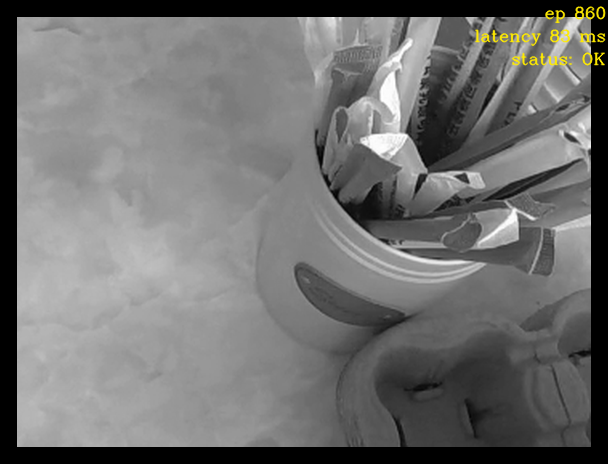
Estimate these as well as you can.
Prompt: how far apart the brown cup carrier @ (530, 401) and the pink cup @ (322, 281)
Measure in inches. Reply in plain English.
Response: It comes to 4.9 in.

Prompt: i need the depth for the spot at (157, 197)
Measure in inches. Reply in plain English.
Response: Roughly 15.8 in.

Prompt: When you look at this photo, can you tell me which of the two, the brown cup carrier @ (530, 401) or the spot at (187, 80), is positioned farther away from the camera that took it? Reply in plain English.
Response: The spot at (187, 80), by depth.

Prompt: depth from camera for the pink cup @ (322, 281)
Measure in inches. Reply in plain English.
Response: Looks like 11.7 in.

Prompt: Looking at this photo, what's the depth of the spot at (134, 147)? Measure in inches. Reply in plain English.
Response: Maybe 16.3 in.

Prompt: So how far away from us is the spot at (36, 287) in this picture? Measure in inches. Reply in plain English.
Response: I'd estimate 14.4 in.

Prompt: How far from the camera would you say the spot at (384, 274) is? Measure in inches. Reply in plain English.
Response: About 10.3 in.

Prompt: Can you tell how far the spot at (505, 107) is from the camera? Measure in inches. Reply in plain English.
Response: Roughly 9.6 in from the viewpoint.

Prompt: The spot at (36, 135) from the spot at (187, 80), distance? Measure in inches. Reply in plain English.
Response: Approximately 4.0 in.

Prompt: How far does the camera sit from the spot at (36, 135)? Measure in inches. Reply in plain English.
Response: That's 15.9 in.

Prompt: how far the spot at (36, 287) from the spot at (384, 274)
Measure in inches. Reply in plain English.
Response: I get 8.3 in.

